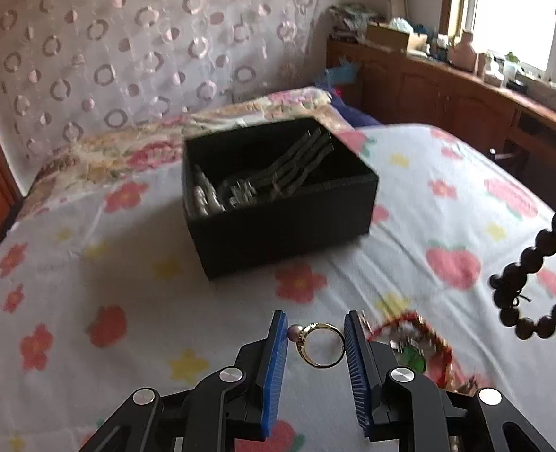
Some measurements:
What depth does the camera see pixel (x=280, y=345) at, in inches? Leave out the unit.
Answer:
3.8
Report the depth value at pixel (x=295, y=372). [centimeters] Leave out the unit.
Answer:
14.7
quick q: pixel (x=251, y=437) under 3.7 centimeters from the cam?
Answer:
no
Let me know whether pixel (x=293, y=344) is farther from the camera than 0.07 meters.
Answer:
yes
